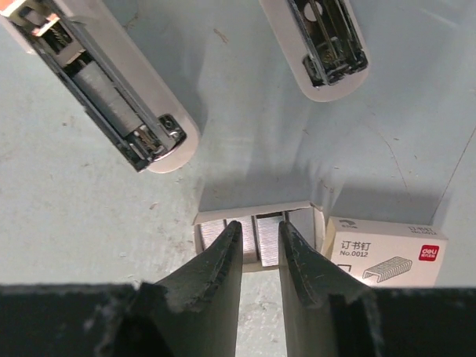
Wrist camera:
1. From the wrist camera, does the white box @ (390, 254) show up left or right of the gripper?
right
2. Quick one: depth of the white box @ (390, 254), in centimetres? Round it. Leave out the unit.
16
